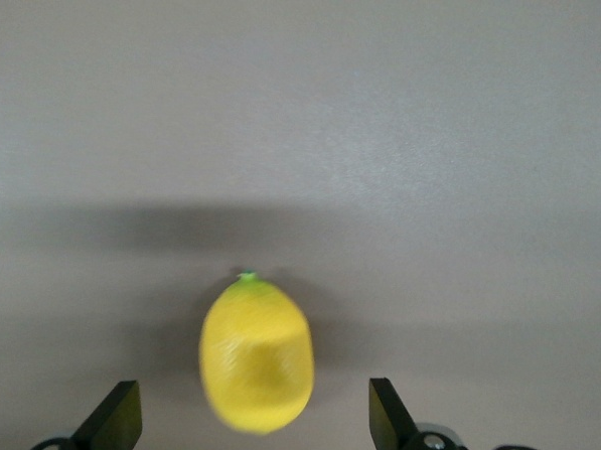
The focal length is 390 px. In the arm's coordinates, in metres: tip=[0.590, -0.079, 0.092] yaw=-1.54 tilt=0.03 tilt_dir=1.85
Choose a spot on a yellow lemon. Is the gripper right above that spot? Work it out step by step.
Yellow lemon: pixel (256, 354)
Spot straight below the gripper: (262, 344)
Gap right in the picture ≈ -0.004 m
Gap up in the picture ≈ -0.005 m
Picture right, in the arm's axes = (cos(yaw), sin(yaw)) = (cos(-1.54), sin(-1.54)) = (0.031, -1.000)
Picture up, in the arm's axes = (-sin(yaw), cos(yaw)) = (1.000, 0.031)
Move = gap right × picture right + gap up × picture up = -0.004 × (0.031, -1.000) + (-0.005) × (1.000, 0.031) = (-0.005, 0.004) m
Goal = tip + move = (0.590, -0.079) + (-0.005, 0.004) = (0.585, -0.075) m
Distance to move = √((-0.005)² + 0.004²) = 0.006 m
Lined up (within 0.02 m)? 0.006 < 0.02, so yes
